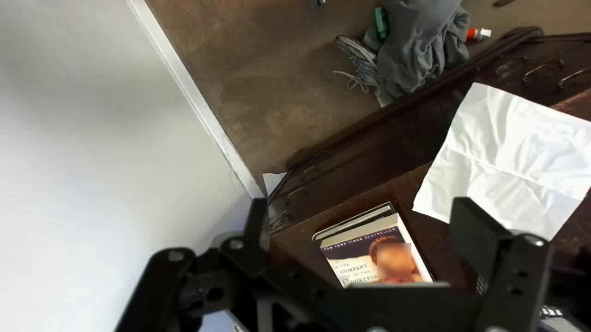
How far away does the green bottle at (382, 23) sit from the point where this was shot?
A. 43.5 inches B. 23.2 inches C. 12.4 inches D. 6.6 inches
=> A.
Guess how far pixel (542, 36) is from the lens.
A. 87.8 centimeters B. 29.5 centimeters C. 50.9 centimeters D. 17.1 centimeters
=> A.
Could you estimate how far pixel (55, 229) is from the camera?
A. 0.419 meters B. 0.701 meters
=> B.
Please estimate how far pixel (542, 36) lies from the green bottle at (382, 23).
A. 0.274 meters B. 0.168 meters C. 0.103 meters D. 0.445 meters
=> D.
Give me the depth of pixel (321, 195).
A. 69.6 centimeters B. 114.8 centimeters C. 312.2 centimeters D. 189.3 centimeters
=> A.
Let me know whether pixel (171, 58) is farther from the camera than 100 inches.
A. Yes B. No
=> B.
